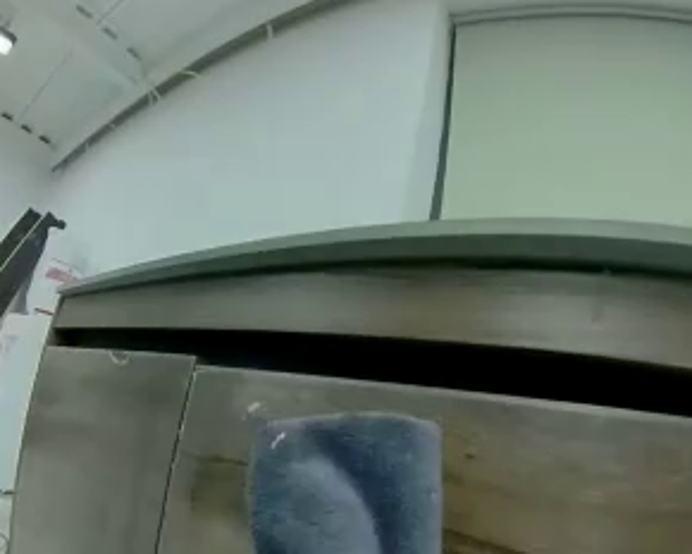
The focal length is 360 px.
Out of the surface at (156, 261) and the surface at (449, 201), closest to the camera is the surface at (156, 261).
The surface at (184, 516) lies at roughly 20.6cm from the camera.
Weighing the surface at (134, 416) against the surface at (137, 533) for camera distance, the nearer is the surface at (137, 533).
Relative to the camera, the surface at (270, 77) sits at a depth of 174.0cm.
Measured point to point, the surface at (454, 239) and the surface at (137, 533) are 33.0cm apart.
